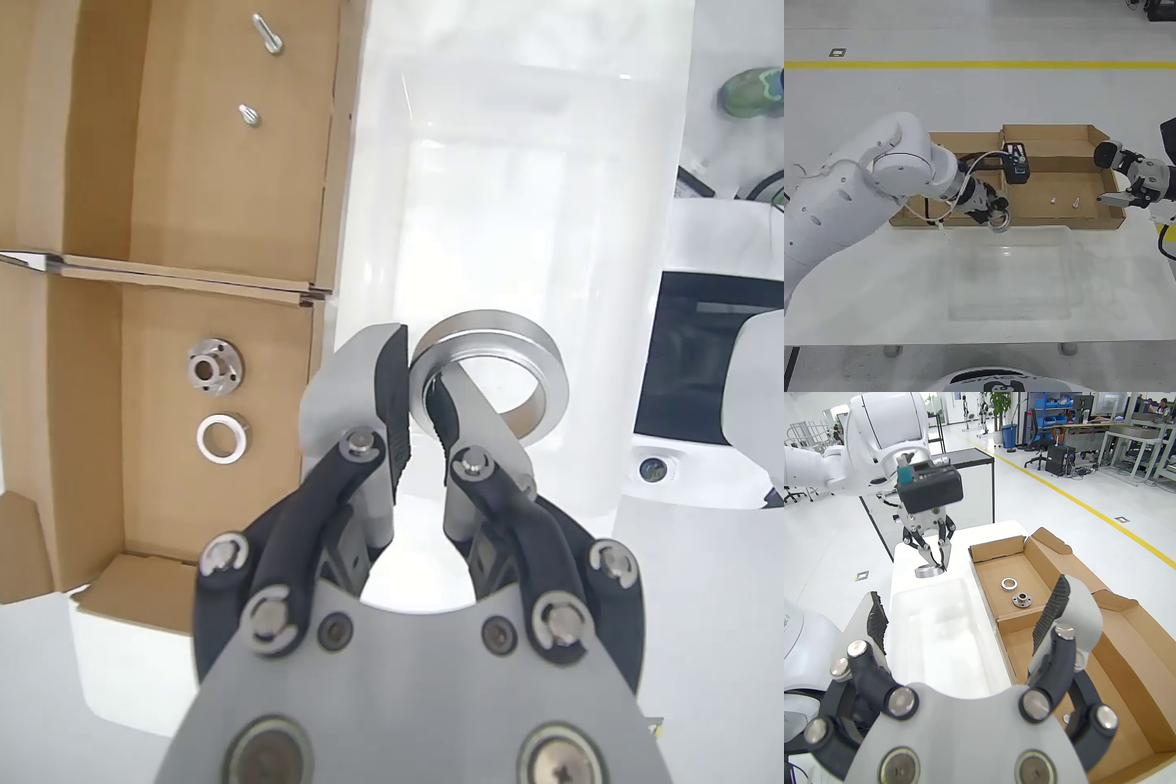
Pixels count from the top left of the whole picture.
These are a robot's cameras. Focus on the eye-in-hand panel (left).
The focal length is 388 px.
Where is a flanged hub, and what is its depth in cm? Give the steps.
Pixel: (212, 364)
Endpoints: (215, 338), (215, 396)
Size in pixels = 396 - 338 = 58 px
Physical size ~ 5.6 cm
Distance from the camera = focal length * physical size / size in pixels = 388 * 5.6 / 58 = 37.5 cm
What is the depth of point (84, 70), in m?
0.289
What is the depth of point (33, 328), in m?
0.332
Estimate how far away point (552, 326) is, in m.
0.350
